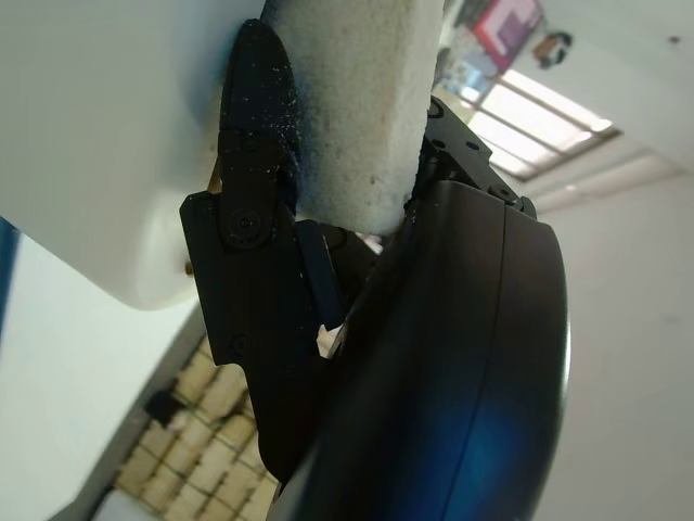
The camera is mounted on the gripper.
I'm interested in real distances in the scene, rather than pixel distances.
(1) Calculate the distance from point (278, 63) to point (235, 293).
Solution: About 5.9 centimeters, straight-line.
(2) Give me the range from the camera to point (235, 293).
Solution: Approximately 7.6 centimeters.
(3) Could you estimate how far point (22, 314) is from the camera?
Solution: 26.5 centimeters or so.
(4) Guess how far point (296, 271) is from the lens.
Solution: Roughly 7.7 centimeters from the viewpoint.
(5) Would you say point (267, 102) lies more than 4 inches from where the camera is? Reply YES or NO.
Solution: NO
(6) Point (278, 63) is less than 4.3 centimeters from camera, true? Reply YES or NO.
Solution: NO
